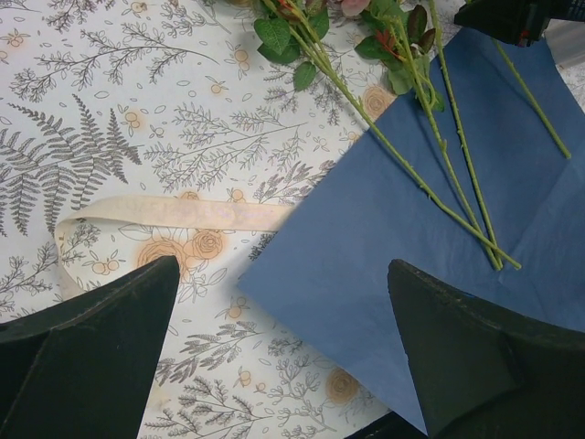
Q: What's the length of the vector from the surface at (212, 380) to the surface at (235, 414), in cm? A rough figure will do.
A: About 4 centimetres, straight-line.
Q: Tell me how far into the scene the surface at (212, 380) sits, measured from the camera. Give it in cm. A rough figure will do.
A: Maybe 32 centimetres.
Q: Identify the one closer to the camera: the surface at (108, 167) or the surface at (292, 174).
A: The surface at (108, 167) is in front.
